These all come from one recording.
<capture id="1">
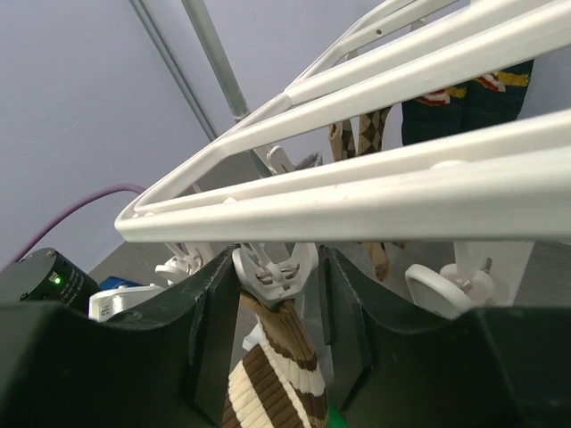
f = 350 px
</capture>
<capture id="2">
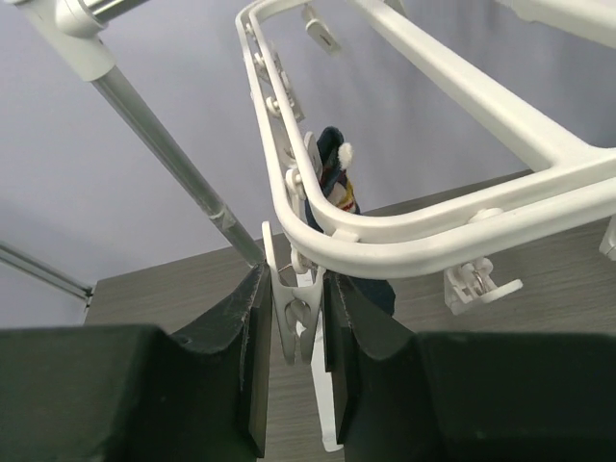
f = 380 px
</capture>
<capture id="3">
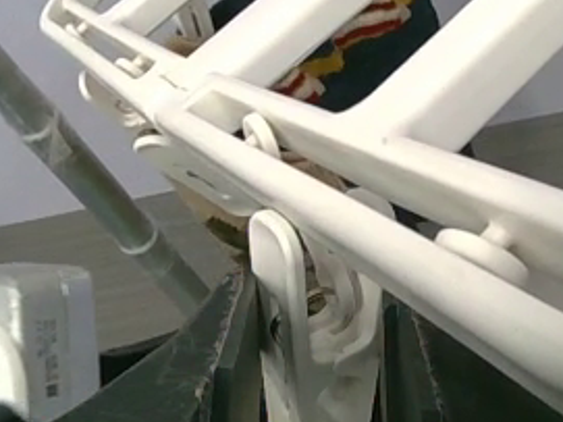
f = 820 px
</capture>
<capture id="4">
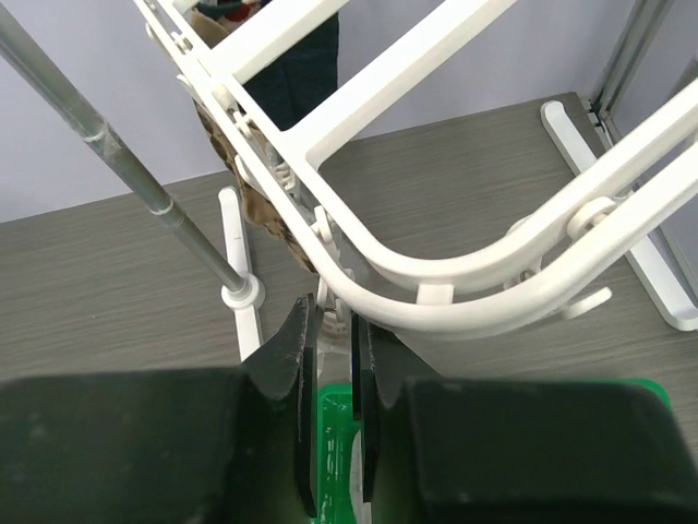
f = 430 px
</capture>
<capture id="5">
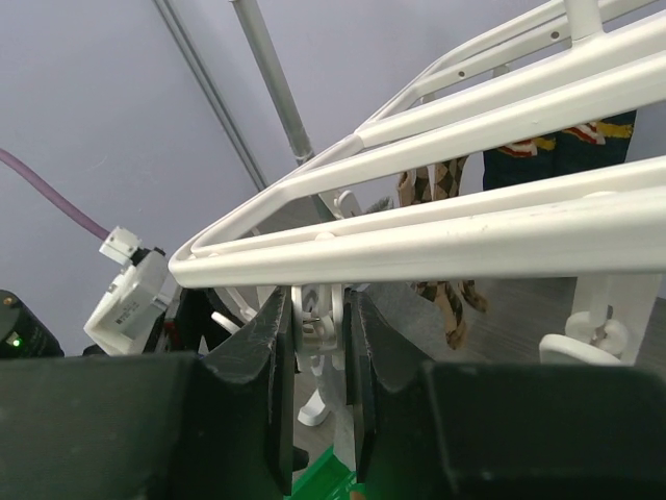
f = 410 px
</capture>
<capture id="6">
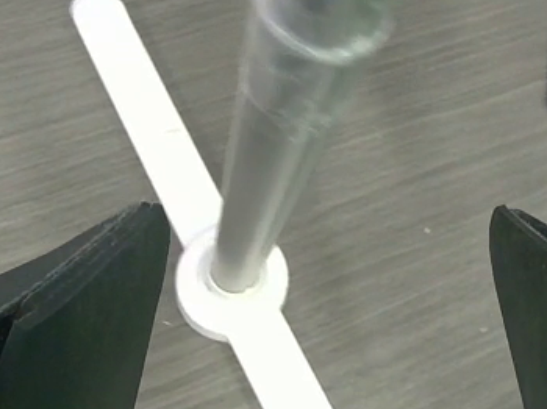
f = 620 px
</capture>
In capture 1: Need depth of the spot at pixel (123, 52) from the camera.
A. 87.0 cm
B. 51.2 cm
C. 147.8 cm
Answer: A.
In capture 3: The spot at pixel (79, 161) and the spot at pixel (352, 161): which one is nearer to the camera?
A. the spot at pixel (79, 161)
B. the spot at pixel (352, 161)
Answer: B.
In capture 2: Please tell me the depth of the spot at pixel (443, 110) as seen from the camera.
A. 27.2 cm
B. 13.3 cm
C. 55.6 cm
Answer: C.
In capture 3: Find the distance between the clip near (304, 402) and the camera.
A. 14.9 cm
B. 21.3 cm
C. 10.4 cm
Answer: A.
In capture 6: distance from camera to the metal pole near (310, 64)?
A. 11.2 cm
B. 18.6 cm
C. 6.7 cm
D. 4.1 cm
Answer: A.
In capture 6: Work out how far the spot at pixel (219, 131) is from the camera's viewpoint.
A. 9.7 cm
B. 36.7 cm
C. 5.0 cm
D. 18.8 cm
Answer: B.
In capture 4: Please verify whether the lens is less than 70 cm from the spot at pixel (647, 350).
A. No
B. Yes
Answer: B.
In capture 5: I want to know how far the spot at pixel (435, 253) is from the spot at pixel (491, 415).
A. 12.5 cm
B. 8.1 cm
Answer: B.
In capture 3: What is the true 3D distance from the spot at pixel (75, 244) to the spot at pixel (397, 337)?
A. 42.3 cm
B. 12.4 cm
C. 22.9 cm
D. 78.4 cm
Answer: D.
